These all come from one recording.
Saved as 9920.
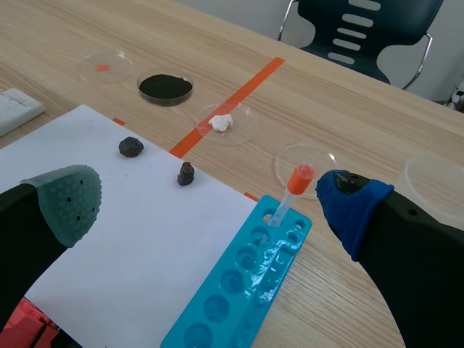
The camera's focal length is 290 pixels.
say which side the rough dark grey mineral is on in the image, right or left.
Left.
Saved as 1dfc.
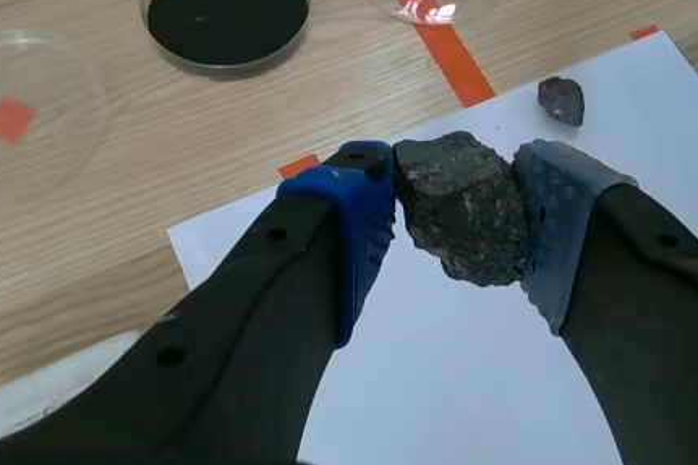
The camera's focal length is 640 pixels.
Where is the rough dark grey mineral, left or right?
Right.
